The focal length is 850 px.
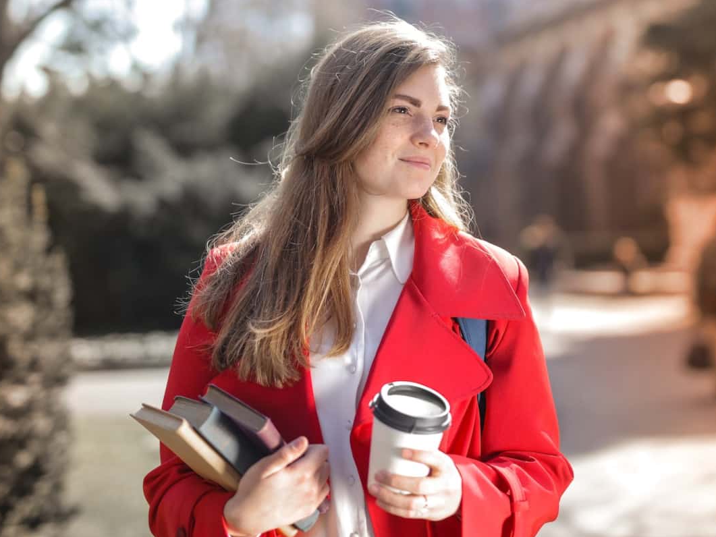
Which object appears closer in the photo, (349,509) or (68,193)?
(349,509)

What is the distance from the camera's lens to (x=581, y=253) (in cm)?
3557

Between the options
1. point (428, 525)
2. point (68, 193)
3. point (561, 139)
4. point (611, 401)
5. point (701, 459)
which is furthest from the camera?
point (561, 139)

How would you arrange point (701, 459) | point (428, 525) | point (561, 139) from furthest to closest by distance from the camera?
point (561, 139) → point (701, 459) → point (428, 525)

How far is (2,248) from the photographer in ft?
15.4

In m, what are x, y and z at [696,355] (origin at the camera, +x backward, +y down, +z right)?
(-10.88, 1.12, 4.38)

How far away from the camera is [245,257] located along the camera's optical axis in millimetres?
2017

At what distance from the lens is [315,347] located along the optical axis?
185cm

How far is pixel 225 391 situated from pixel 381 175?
0.58 metres

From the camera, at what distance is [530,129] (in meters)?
48.2

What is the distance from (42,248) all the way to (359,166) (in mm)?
3766

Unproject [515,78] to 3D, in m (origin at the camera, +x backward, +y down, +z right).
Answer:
(-50.70, -11.42, 9.49)

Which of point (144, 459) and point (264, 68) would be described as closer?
point (144, 459)

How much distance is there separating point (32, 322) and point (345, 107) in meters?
3.63

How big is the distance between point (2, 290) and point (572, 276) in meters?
26.7

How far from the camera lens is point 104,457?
27.2ft

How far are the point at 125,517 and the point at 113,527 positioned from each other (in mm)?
258

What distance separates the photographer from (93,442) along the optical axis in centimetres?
892

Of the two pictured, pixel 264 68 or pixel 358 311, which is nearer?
pixel 358 311

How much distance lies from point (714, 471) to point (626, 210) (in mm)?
35308

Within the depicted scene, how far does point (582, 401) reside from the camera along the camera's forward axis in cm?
1101

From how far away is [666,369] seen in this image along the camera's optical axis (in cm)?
1338

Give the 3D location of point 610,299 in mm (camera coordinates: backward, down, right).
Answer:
(-24641, 918, 7388)
